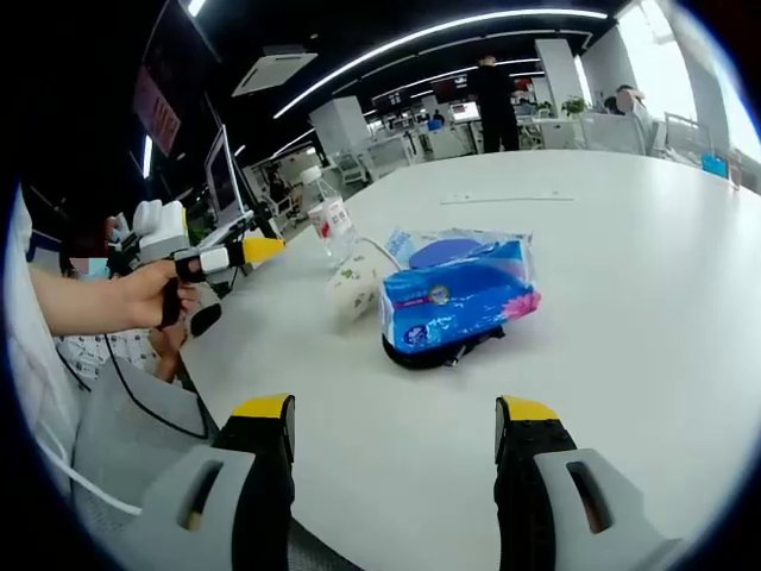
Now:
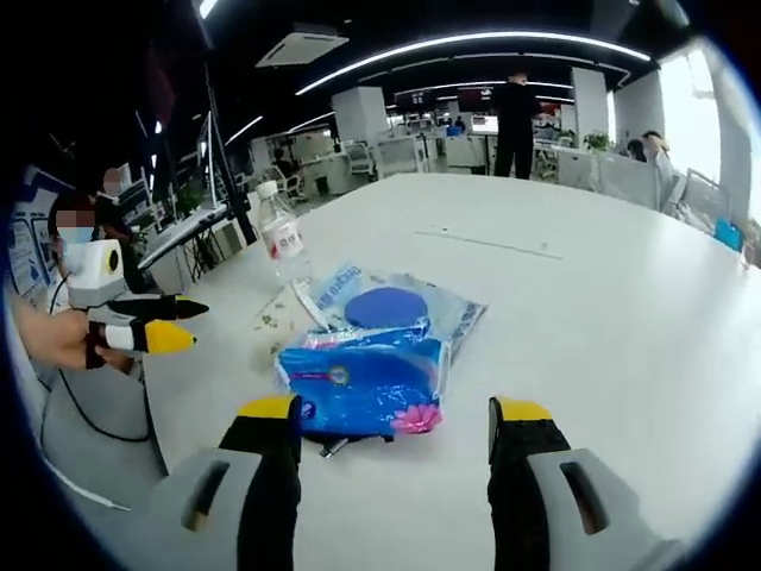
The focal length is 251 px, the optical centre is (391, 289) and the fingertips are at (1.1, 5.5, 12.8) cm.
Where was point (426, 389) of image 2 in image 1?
[518, 284]
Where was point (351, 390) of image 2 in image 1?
[452, 305]
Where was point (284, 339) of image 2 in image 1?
[368, 289]
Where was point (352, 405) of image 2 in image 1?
[460, 313]
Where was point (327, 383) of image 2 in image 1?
[429, 305]
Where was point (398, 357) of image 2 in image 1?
[486, 265]
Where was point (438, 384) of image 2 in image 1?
[526, 276]
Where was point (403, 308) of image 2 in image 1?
[463, 249]
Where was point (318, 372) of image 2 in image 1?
[419, 297]
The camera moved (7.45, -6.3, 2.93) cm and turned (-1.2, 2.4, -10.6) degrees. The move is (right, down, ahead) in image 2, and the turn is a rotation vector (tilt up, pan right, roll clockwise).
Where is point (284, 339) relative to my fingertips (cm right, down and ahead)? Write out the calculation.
In image 1: (368, 289)
Lens distortion: too large to triangulate
Estimated depth ≈ 23.7 cm
Right of the camera ≈ -10.9 cm
Down from the camera ≈ 5.2 cm
Offset = (right, down, depth) − fingertips = (-10.9, 5.2, 23.7) − (1.1, 5.5, 12.8) = (-12.0, -0.3, 10.9) cm
Is that point where the fingertips would close? no
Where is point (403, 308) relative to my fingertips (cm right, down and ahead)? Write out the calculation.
In image 1: (463, 249)
Lens distortion: small
Without the rotation = (463, 249) rotated by (1.2, -2.4, 10.6) degrees = (459, 257)
Parallax in x = 459 − 403 = 56 px
Pixels from centre = 459 − 391 = 68 px
Depth = (focal length × move right − pixels from centre × move ahead) / parallax = (251 × 7.45 − 68 × 2.93) / 56 = (1869.95 − 199.24) / 56 = 1670.71 / 56 = 29.8 cm
Right of the camera = (x − centre x) × depth / focal length = (403 − 391) × 29.8 / 251 = 1.4 cm
Down from the camera = (y − centre y) × depth / focal length = (308 − 289) × 29.8 / 251 = 2.3 cm
Offset = (right, down, depth) − fingertips = (1.4, 2.3, 29.8) − (1.1, 5.5, 12.8) = (0.3, -3.2, 17.0) cm
Is that point where the fingertips would close? no
